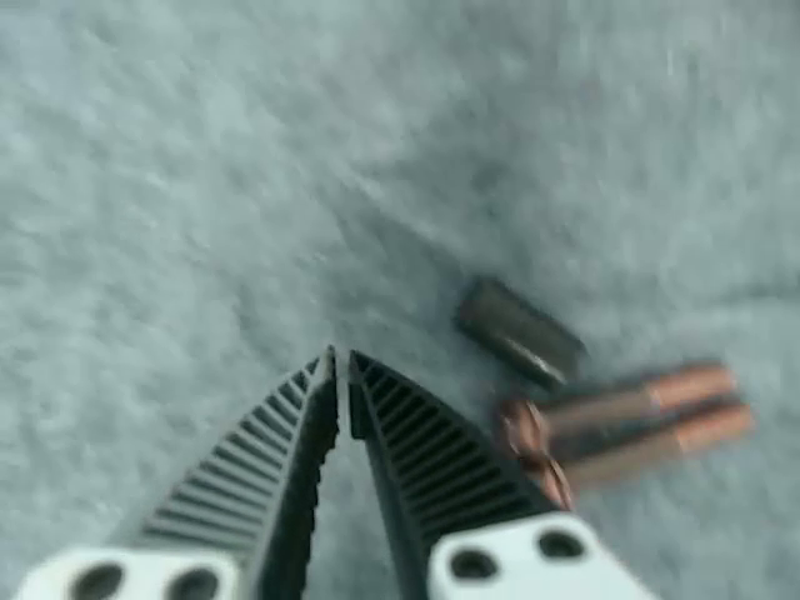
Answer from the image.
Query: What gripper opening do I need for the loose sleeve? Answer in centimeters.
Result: 1.8
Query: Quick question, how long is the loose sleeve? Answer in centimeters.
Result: 4.0
